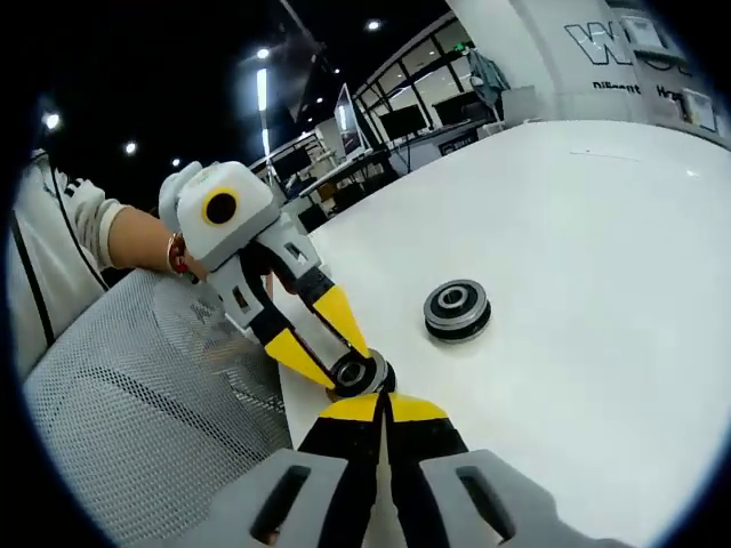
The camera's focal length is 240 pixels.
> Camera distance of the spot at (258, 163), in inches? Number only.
191.7
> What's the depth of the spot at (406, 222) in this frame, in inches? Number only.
13.7
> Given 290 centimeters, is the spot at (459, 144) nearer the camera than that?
yes
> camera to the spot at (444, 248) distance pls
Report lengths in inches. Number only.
9.4
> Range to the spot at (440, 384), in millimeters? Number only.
123
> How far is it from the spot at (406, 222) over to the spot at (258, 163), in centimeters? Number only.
602.2
